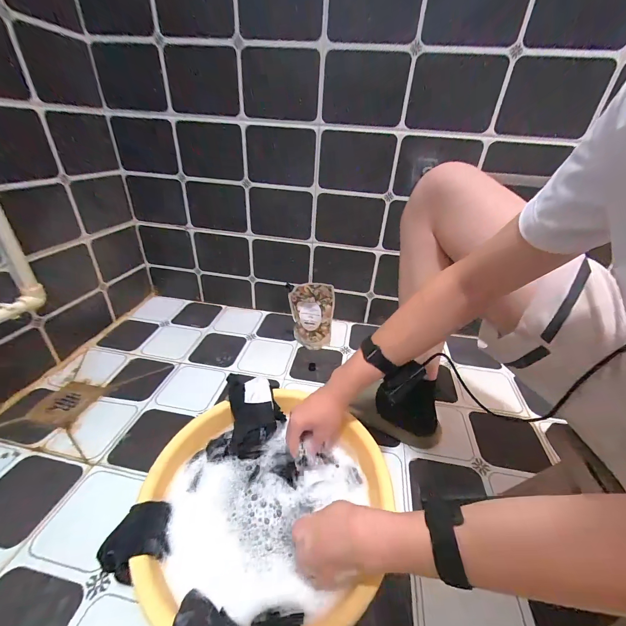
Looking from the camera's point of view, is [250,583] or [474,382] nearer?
[250,583]

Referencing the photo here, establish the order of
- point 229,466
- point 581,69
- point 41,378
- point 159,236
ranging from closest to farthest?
point 229,466, point 581,69, point 41,378, point 159,236

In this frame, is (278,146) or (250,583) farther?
(278,146)

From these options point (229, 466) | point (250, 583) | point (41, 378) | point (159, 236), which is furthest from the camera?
point (159, 236)

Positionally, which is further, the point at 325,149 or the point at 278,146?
the point at 278,146

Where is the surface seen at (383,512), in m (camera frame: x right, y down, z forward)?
(0.074, 0.212, 0.307)

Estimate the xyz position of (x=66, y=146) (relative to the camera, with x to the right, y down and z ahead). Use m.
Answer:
(-0.610, -0.413, 0.717)

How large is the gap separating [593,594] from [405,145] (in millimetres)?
775

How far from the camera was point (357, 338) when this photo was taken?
38.76 inches

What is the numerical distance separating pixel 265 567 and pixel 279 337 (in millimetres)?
612

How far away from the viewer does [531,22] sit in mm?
552

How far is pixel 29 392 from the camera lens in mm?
707

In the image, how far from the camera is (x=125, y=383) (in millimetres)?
745

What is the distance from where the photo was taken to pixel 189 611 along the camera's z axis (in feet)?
1.007

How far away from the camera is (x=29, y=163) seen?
66.3cm

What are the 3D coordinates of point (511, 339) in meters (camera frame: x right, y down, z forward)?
(0.286, 0.037, 0.417)

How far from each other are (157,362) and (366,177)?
2.473 ft

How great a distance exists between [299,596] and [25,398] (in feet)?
2.539

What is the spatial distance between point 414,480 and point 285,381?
1.203ft

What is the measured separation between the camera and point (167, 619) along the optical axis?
1.005 feet

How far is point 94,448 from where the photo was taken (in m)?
0.602

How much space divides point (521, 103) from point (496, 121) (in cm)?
5.1

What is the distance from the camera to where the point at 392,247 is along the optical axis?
83.4cm
